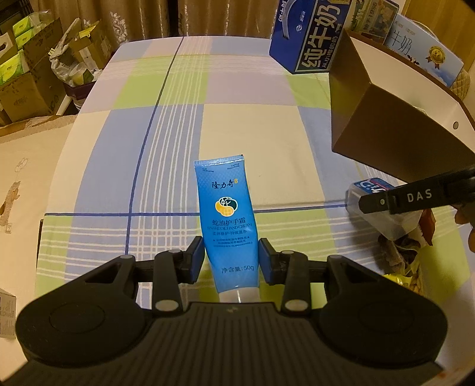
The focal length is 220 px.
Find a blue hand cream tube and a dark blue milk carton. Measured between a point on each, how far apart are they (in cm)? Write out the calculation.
Blue hand cream tube: pixel (226, 216), depth ≈ 16.7 cm
Dark blue milk carton: pixel (309, 27), depth ≈ 29.1 cm
Gap in the image plane ≈ 32.9 cm
Depth gap = 29.1 − 16.7 = 12.4 cm
Straight-line distance = √(gap in the image plane² + depth gap²) = √(32.9² + 12.4²) = 35.2 cm
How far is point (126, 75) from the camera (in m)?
0.345
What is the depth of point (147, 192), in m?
0.233
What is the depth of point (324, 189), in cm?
25.3
